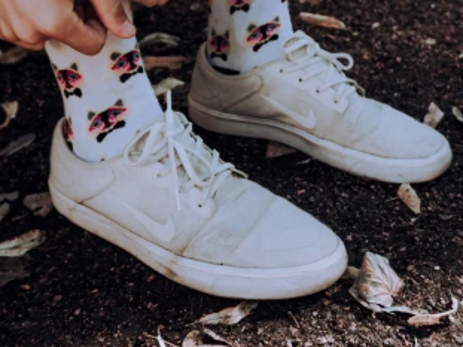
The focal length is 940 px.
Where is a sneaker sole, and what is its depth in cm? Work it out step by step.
Pixel: (207, 270)
Opposite edges: (55, 207), (326, 288)
Apparent size = sqrt((326 - 55)^2 + (288 - 207)^2) = 283 px
Real size: about 25.6 cm
Distance = focal length * real size / apparent size = 940 * 25.6 / 283 = 85.0 cm
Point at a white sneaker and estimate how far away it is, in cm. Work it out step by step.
Pixel: (195, 215)
Opposite edges: (52, 158), (338, 274)
Apparent size = sqrt((338 - 52)^2 + (274 - 158)^2) = 309 px
Real size: about 28.8 cm
Distance = focal length * real size / apparent size = 940 * 28.8 / 309 = 87.6 cm
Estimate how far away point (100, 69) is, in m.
0.850
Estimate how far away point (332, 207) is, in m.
0.976
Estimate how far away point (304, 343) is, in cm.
81.6
